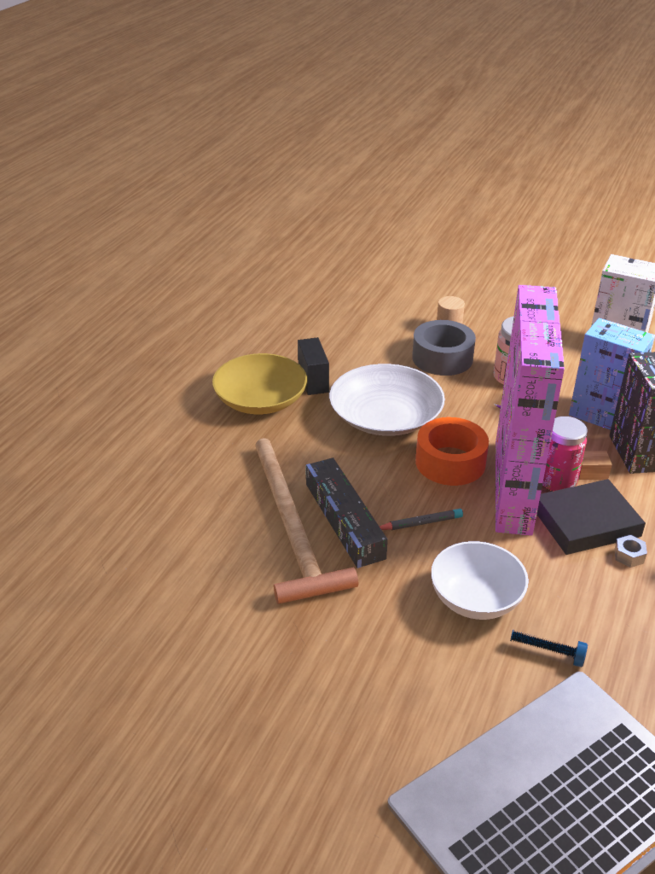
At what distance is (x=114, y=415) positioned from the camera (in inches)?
61.85

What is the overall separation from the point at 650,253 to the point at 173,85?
160.1 centimetres

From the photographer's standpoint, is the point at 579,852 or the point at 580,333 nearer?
the point at 579,852

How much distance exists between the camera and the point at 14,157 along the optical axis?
2.44 metres

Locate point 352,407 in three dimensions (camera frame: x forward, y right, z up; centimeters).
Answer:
(157.7, 4.2, 4.9)

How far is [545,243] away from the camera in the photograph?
2.07 metres

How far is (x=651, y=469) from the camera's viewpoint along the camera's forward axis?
1454 mm

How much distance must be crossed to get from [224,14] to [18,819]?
10.574ft

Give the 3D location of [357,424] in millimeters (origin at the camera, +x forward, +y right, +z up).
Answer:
(1485, 48, 19)

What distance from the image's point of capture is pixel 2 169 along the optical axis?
2379 mm

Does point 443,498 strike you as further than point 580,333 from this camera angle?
No

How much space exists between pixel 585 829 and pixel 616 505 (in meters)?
0.51

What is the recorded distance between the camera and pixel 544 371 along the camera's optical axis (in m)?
1.18

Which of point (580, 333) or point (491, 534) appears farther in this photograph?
point (580, 333)

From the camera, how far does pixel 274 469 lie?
1.42 m

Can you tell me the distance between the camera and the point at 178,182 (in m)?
2.32

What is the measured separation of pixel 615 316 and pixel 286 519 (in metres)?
0.73
